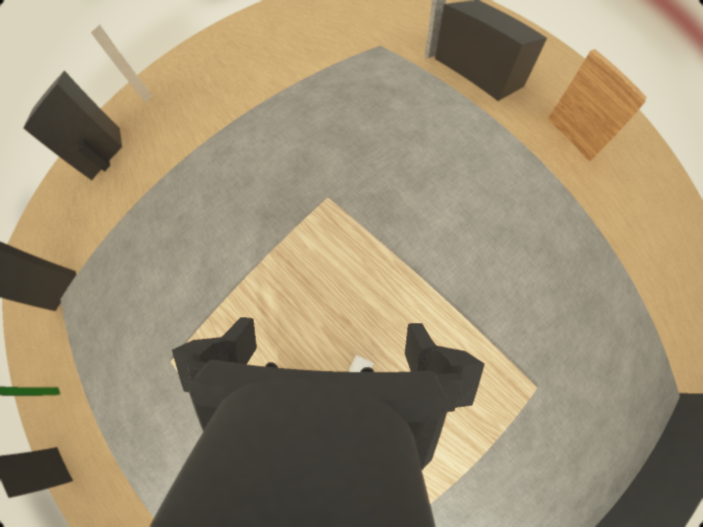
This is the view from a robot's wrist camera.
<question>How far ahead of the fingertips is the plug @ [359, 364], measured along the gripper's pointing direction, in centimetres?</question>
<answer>17.9cm</answer>
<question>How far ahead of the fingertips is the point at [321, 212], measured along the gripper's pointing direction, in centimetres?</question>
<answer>31.1cm</answer>
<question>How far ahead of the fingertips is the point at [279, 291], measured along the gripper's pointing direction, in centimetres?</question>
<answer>25.5cm</answer>
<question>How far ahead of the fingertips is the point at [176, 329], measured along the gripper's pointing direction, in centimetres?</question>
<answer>23.7cm</answer>
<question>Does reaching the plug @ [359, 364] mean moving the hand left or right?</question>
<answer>right</answer>
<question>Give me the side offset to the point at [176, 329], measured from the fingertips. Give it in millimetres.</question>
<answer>left by 297mm</answer>
